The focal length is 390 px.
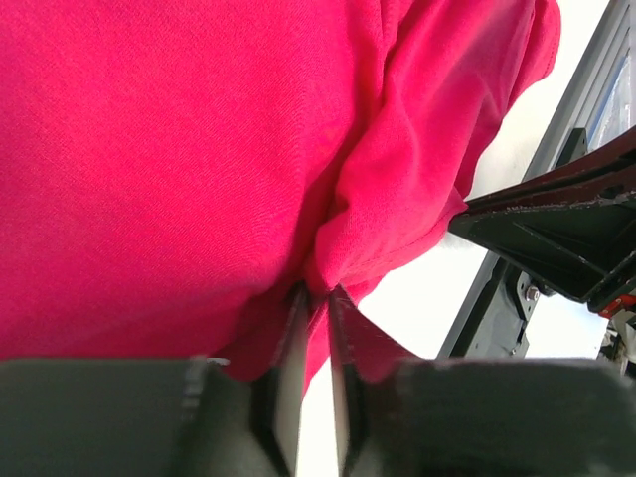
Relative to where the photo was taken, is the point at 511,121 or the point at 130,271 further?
the point at 511,121

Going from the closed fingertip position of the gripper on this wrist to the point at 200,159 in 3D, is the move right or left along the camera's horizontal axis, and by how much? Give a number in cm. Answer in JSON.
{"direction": "left", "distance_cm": 3.2}

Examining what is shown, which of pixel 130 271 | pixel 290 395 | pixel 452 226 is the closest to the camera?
pixel 290 395

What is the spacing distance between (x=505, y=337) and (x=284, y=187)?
30.3 centimetres

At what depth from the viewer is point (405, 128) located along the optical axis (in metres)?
0.150

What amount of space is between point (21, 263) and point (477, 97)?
187 millimetres

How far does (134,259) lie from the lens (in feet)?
0.339

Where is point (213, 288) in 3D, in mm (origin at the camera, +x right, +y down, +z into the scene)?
(-32, 13, 118)

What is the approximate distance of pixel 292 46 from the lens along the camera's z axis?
4.42 inches

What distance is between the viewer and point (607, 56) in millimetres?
441

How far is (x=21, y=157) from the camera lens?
8.3 cm

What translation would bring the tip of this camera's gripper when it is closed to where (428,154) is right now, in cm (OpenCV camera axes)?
(4.9, -5.6, 1.8)

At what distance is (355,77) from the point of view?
5.54 inches

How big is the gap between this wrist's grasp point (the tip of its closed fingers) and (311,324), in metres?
0.014

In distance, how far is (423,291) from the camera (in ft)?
0.780

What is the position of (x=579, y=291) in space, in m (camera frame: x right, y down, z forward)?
(0.134, 0.024, 0.200)

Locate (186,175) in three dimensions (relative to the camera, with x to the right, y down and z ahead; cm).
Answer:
(-3.7, -1.9, 10.7)

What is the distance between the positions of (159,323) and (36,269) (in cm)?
3.4

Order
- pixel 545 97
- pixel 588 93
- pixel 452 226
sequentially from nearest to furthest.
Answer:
1. pixel 452 226
2. pixel 545 97
3. pixel 588 93

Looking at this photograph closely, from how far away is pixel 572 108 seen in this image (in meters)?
0.389

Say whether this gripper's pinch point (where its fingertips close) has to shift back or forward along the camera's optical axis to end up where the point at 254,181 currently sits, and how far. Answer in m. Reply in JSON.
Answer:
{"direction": "back", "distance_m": 0.032}

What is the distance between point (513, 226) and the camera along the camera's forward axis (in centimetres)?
20.6

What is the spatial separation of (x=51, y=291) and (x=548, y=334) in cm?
50.2

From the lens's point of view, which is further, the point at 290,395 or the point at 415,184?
the point at 415,184

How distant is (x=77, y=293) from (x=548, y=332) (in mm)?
493

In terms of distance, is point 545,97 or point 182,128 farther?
point 545,97

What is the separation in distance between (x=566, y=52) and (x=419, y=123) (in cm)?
28.1
